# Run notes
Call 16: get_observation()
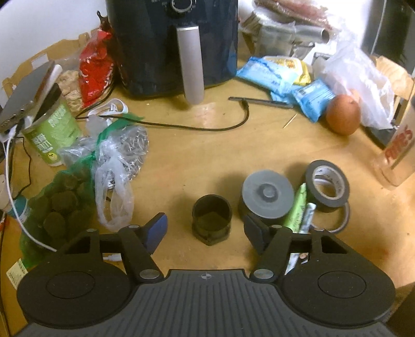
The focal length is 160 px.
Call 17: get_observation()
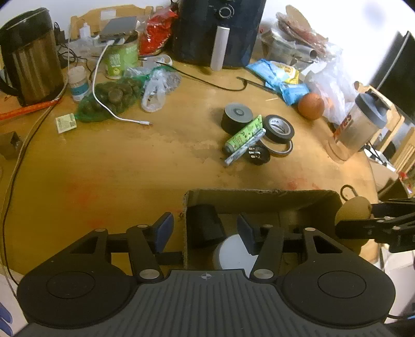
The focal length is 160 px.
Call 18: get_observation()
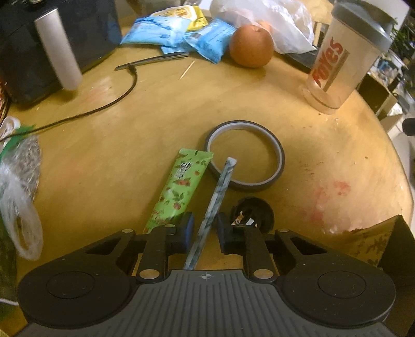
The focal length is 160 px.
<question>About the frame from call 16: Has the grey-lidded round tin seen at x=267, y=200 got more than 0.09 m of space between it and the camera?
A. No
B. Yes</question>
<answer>B</answer>
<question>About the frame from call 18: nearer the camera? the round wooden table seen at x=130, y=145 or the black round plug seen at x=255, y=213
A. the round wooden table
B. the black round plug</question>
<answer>B</answer>
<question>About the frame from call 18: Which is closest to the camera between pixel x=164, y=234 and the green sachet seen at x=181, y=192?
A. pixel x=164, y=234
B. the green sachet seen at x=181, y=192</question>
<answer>A</answer>
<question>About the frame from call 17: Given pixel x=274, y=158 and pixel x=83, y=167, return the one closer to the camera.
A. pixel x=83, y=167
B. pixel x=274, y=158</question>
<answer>A</answer>
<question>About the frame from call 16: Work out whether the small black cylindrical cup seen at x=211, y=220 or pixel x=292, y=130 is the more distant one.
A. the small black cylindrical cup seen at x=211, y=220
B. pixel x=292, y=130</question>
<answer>B</answer>
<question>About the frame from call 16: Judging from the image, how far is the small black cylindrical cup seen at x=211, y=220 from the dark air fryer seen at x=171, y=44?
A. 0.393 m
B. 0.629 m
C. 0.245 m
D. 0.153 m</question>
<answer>C</answer>
